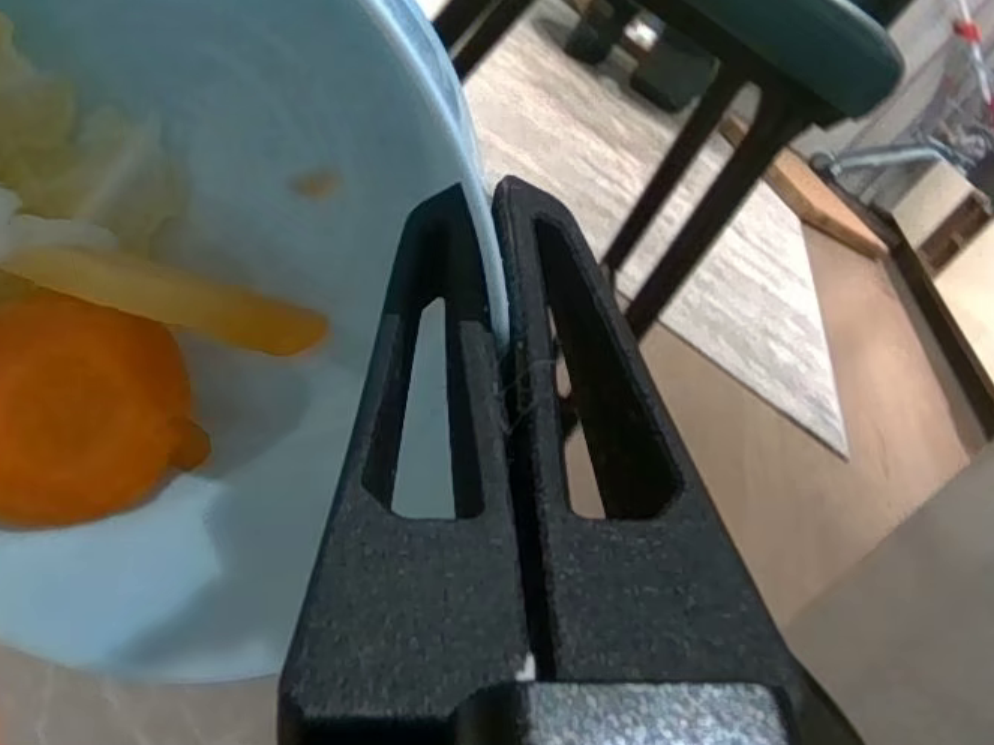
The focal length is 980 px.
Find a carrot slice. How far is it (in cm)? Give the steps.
Location: (56, 393)
Edge pixels: (41, 292), (65, 525)
Size in pixels = √((65 - 41)² + (525 - 292)²) = 234 px
Real size ≈ 3.8 cm
Depth = focal length × real size / size in pixels = 980 × 3.8 / 234 = 15.9 cm
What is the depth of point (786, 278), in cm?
238.7
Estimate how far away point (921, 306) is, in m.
2.923
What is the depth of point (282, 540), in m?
0.164
